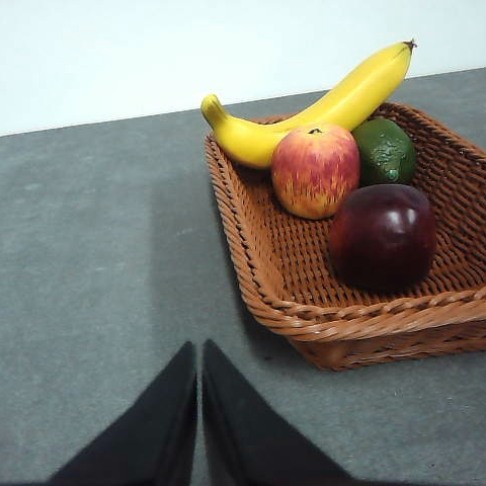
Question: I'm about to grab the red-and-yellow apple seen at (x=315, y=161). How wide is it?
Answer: roughly 0.066 m

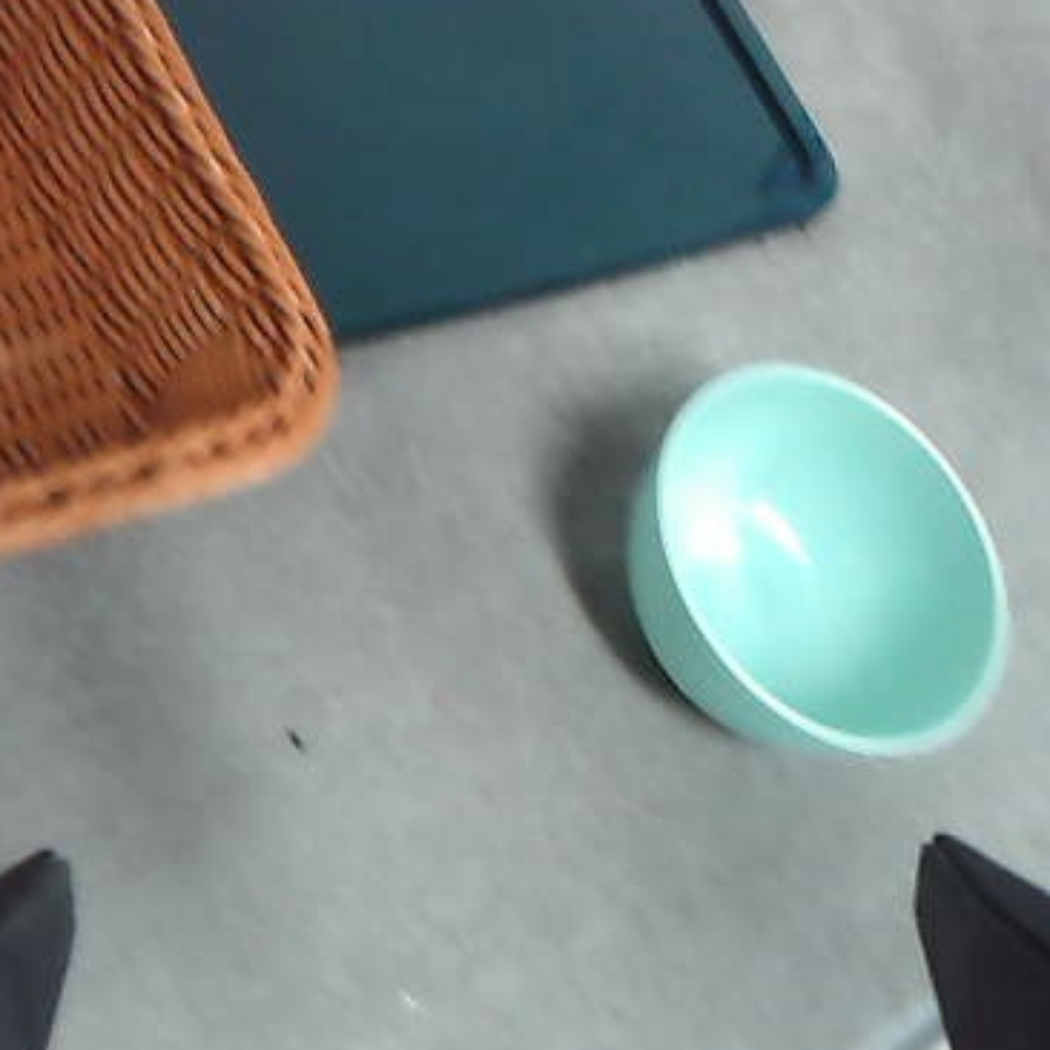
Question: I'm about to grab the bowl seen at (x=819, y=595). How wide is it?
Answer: roughly 0.119 m

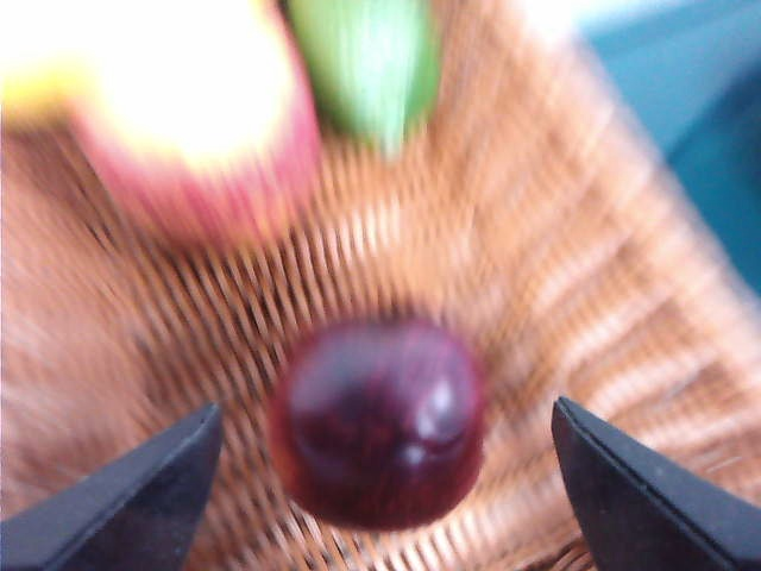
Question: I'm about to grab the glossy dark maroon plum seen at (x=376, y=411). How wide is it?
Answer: roughly 0.056 m

